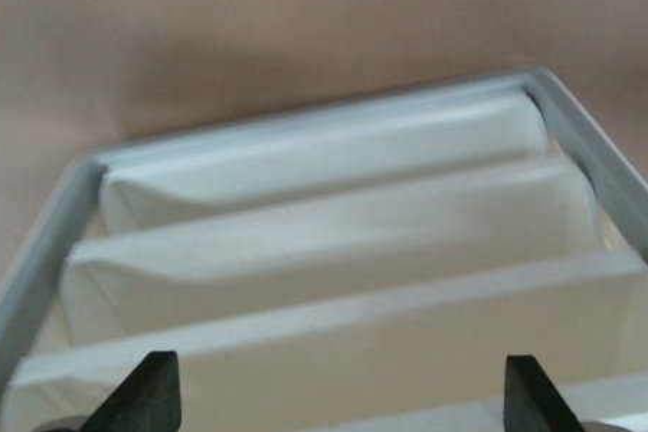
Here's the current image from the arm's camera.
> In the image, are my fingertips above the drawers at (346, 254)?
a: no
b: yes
a: no
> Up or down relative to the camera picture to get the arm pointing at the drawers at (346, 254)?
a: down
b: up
b: up
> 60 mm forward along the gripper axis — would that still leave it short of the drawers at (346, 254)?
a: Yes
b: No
a: Yes
